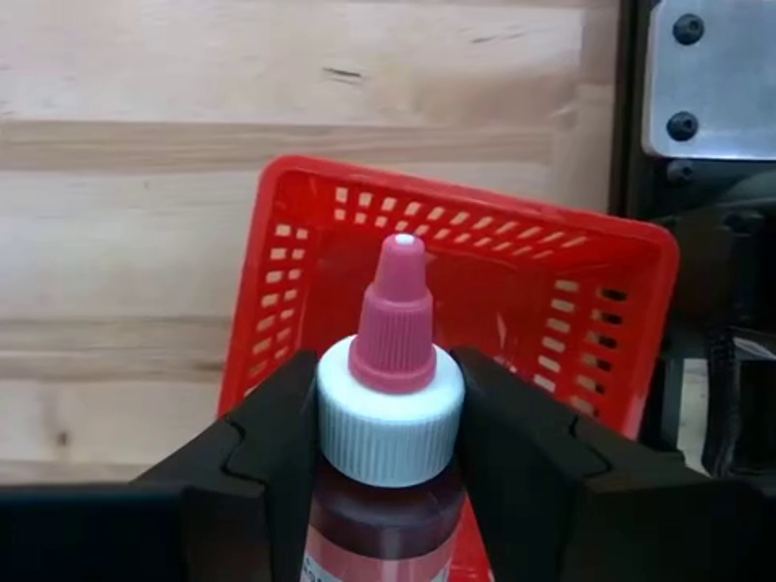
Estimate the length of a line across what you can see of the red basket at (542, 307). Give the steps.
Physical size ≈ 11.8 cm
Edge pixels: (242, 281), (656, 353)
Size in the image = √((656 - 242)² + (353 - 281)²) = 420 px
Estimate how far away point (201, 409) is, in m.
0.205
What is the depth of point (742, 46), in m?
0.169
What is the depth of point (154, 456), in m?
0.207
